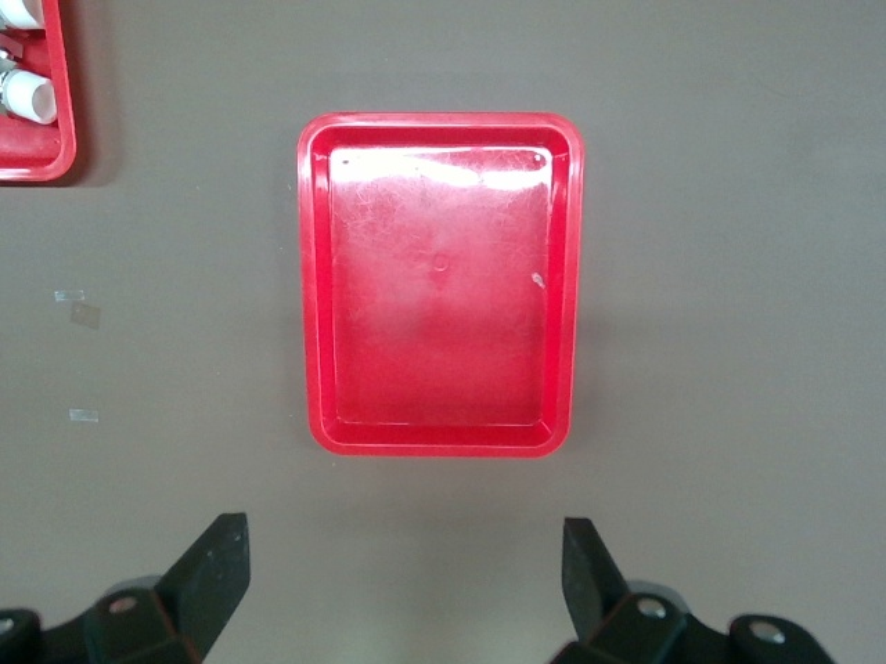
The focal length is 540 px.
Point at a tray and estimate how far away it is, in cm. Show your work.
Position in the image: (442, 122)
Endpoints: (441, 112), (441, 457)
Size in pixels = 457 - 112 = 345 px
Physical size ≈ 33.2 cm
Distance = focal length × physical size / size in pixels = 540 × 33.2 / 345 = 52.0 cm
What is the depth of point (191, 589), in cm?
11.6
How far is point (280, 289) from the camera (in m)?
0.547
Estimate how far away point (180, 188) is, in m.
0.530
